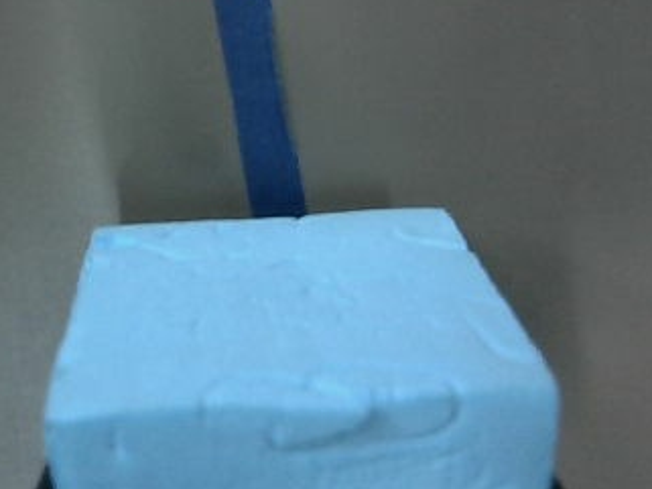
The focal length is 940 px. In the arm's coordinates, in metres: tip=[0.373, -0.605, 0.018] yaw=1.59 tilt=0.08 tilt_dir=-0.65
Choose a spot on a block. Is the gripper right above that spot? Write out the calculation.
Block: at (309, 402)
Going straight down, the gripper lands at: (281, 445)
Gap right in the image: about 0.003 m
Gap up in the image: about 0.028 m
Image right, in the arm's axes = (cos(yaw), sin(yaw)) = (cos(1.59), sin(1.59)) = (-0.019, 1.000)
Image up, in the arm's axes = (-sin(yaw), cos(yaw)) = (-1.000, -0.019)
Move = gap right * image right + gap up * image up = 0.003 * (-0.019, 1.000) + 0.028 * (-1.000, -0.019) = (-0.028, 0.002) m
Goal = tip + move = (0.373, -0.605) + (-0.028, 0.002) = (0.345, -0.603) m
Distance to move = sqrt((-0.028)^2 + 0.002^2) = 0.028 m
Lined up (within 0.02 m)? 0.028 >= 0.02, so no
